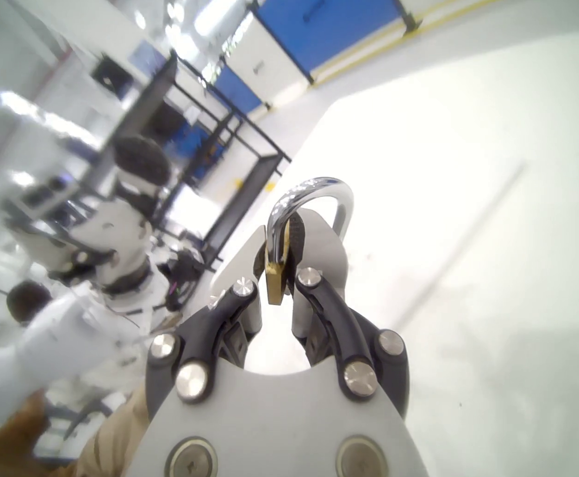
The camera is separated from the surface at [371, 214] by 11.9 in.
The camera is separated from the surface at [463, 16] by 50.1 in.
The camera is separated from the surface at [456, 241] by 8.3 in.
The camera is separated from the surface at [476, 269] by 7.4 in.
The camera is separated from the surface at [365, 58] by 79.6 in.
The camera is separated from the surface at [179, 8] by 121.6 in.
